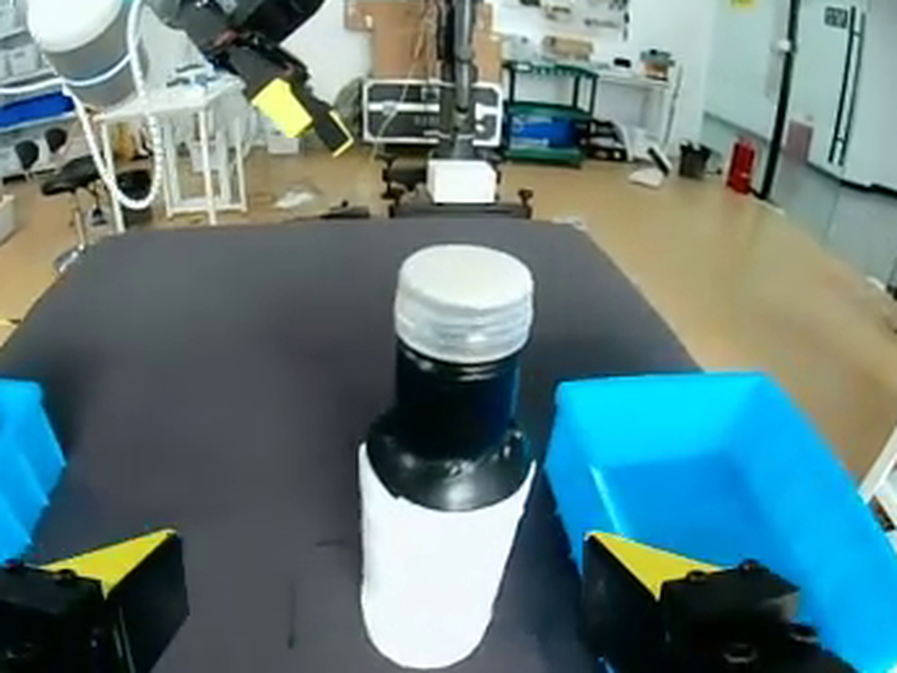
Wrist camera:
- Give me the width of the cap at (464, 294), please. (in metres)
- It measures about 0.038 m.
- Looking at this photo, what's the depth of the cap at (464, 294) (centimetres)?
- The cap at (464, 294) sits about 14.9 cm away.
